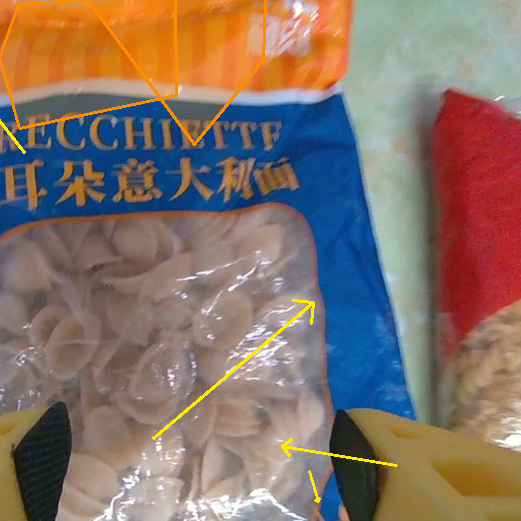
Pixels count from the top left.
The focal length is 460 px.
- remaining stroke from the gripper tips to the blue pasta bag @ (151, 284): 5.8 cm
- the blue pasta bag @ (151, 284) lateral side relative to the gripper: left
